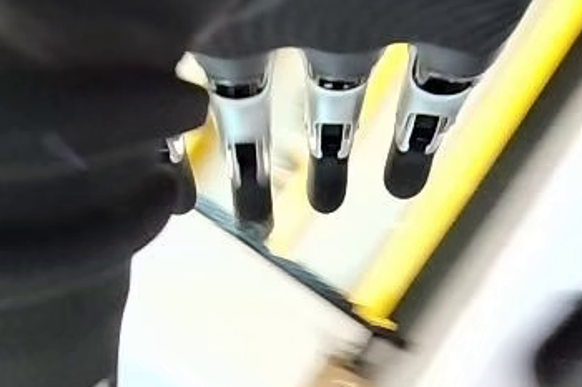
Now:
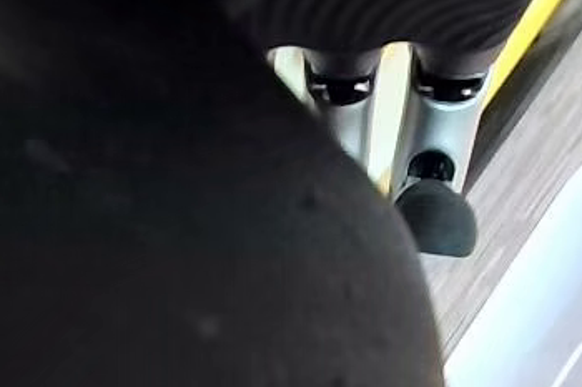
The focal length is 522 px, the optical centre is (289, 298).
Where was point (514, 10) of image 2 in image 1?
on the gripper
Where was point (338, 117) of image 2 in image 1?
out of view
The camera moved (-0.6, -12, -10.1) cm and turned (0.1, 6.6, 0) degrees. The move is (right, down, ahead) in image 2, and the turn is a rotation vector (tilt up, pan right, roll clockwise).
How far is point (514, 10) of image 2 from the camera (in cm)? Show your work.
Match in image 1: it moves with the camera, so can't triangulate
Depth ≈ 8.2 cm
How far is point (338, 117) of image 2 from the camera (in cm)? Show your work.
Match in image 1: out of view, so can't triangulate
Depth ≈ 11.9 cm
